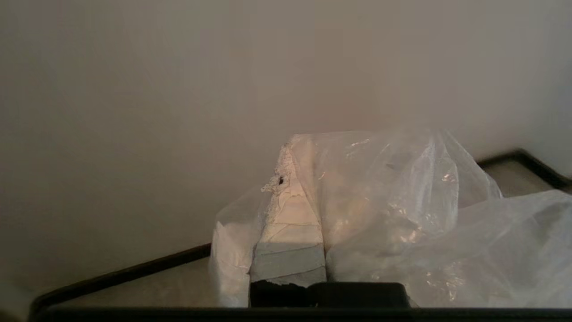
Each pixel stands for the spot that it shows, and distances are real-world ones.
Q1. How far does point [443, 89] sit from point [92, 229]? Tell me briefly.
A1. Around 36.0 in, point to point.

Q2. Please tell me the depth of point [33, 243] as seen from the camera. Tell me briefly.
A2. Somewhere near 26.4 in.

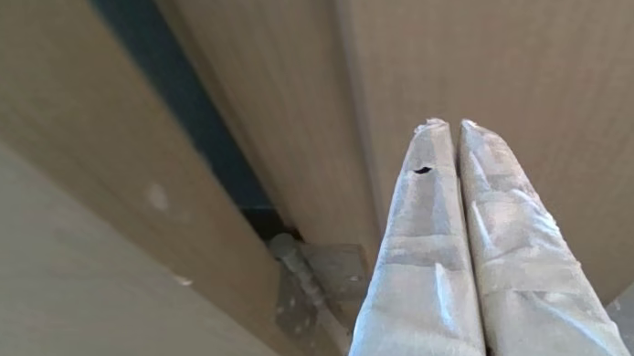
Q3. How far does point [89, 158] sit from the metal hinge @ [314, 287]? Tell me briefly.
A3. Around 12.3 in, point to point.

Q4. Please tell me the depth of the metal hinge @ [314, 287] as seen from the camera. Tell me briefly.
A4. Somewhere near 19.7 in.

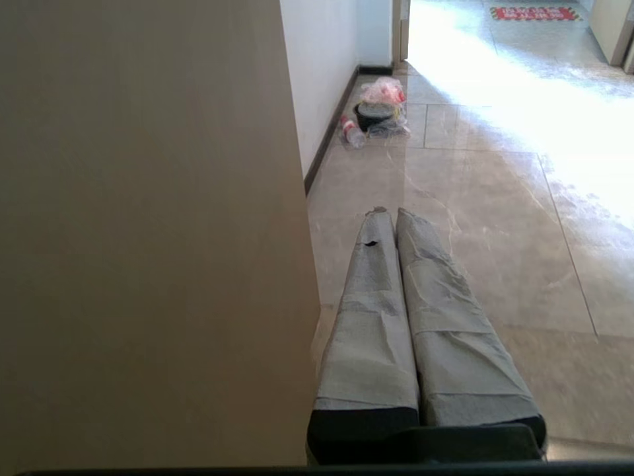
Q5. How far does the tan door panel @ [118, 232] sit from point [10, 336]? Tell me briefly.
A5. Around 2.9 in, point to point.

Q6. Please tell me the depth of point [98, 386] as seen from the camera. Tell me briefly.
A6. Somewhere near 9.0 in.

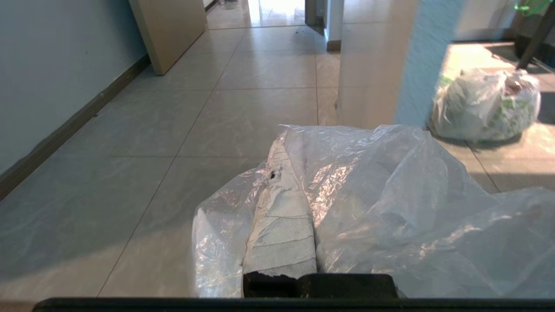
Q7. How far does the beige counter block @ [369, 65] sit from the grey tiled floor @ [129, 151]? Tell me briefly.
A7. Around 44.8 in, point to point.

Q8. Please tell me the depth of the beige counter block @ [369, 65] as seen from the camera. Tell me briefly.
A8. Somewhere near 17.7 in.

